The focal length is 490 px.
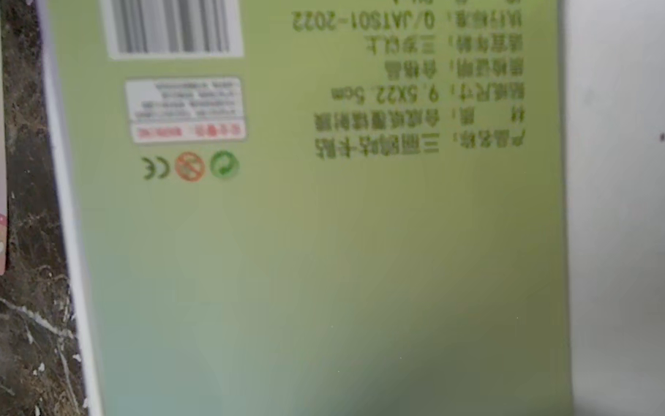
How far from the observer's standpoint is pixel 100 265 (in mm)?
93

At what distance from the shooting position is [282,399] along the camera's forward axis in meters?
0.093

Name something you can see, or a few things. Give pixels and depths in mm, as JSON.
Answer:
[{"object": "green-to-blue sheet", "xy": [323, 258], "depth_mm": 95}]

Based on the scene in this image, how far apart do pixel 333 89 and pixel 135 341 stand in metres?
0.055

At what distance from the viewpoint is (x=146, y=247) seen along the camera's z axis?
0.307 feet

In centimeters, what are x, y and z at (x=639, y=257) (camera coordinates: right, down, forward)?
(6.2, 0.9, 9.0)

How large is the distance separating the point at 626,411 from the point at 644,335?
1.6 centimetres

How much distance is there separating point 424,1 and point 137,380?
8.4 centimetres

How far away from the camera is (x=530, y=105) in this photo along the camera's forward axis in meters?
0.099

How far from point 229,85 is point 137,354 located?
0.047 meters

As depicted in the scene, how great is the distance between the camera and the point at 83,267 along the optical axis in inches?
3.68

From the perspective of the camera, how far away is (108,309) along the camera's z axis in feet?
0.304

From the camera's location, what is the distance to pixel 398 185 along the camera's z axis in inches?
3.81

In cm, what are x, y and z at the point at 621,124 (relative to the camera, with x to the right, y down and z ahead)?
(5.8, -1.6, 9.4)

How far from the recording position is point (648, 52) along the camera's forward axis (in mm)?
90
